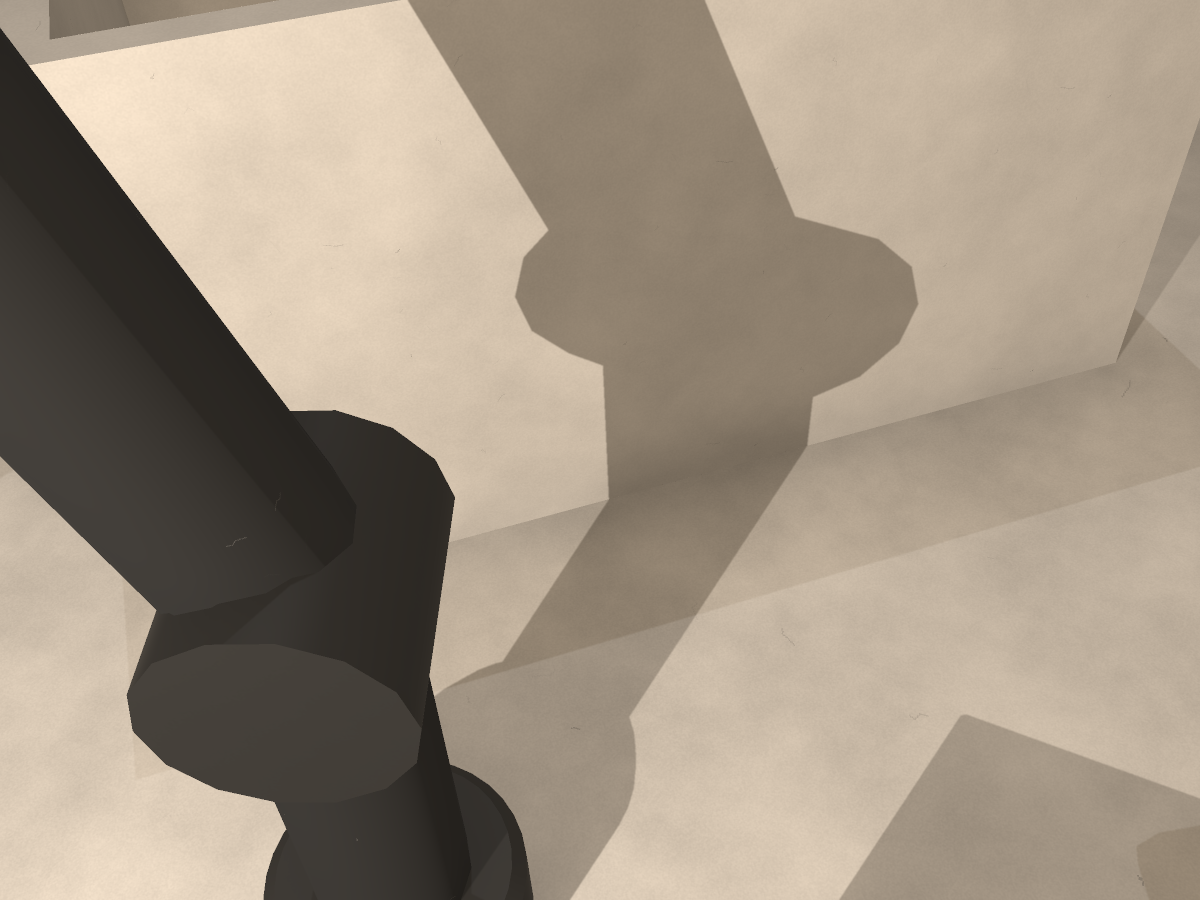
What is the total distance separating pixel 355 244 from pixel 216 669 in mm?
185

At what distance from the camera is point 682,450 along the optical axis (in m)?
0.492

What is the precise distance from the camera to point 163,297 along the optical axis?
202 mm

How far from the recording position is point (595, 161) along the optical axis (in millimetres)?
387

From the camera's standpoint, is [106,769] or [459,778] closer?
[459,778]

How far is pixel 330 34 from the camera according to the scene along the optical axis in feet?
1.090

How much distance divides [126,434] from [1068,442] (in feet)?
1.362

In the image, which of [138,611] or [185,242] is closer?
[185,242]

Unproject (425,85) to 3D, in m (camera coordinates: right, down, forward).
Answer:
(-0.051, -0.106, 0.351)

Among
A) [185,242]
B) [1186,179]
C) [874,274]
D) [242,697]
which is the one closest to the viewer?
[242,697]

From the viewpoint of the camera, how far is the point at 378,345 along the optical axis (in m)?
0.408

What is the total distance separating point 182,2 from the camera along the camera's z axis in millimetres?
591

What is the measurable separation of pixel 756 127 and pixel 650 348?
91 mm

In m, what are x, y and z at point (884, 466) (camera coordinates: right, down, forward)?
(0.118, 0.007, 0.505)

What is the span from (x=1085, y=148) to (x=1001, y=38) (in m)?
0.070

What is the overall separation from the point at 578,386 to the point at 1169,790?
0.242m

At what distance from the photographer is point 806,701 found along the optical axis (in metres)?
0.425

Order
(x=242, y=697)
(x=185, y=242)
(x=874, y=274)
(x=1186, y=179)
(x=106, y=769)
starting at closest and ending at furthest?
(x=242, y=697) → (x=185, y=242) → (x=106, y=769) → (x=874, y=274) → (x=1186, y=179)

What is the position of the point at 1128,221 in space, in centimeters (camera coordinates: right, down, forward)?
(21.2, -9.2, 48.6)

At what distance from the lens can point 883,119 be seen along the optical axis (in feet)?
1.354

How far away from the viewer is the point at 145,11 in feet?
1.931

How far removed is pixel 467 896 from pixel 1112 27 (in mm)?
354

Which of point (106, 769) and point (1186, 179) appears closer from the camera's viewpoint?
point (106, 769)
